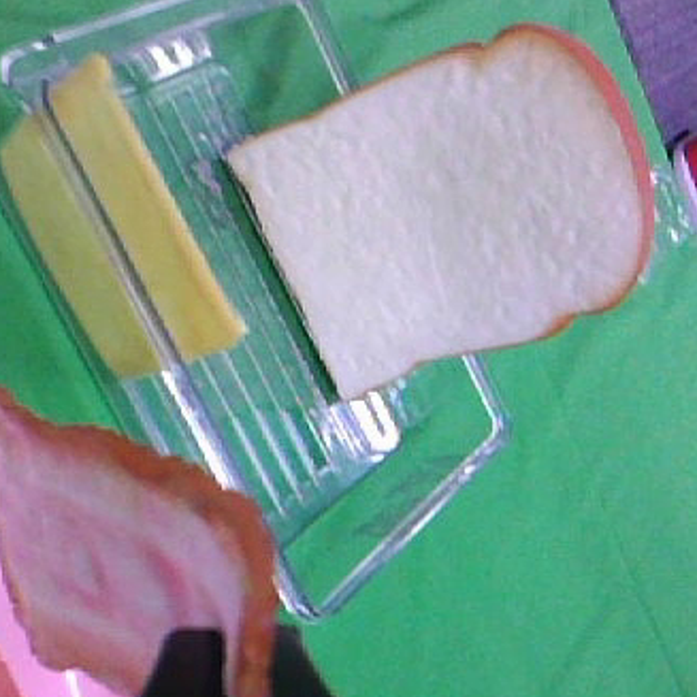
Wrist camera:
Exceeds 6.9 cm in width: the white bread slice @ (457, 207)? Answer in JSON. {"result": true}
Depth comparison between the thin yellow cheese slice @ (192, 303) and the white bread slice @ (457, 207): which is farther? Answer in JSON. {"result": "white bread slice"}
Judging from the image, how far is the white bread slice @ (457, 207) from the thin yellow cheese slice @ (192, 303) in cm? Answer in JSON. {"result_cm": 11.8}
